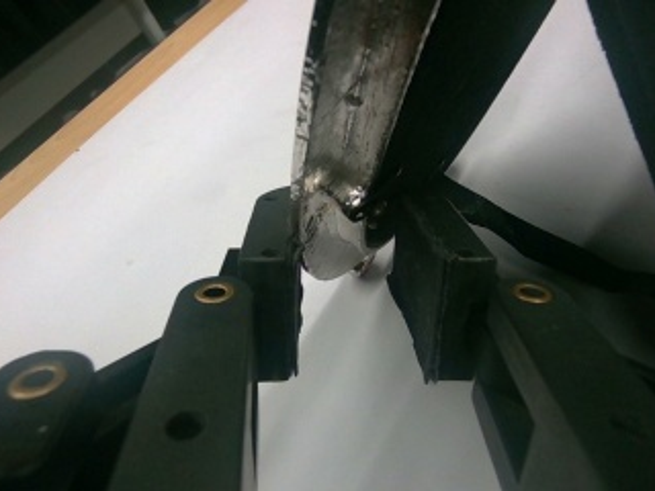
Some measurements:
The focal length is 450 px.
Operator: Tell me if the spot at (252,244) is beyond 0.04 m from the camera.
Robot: Yes
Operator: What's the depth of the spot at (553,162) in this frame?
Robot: 17.6 cm
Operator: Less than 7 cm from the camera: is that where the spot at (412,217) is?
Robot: No
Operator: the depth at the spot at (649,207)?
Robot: 15.2 cm
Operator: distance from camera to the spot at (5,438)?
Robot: 4.9 cm
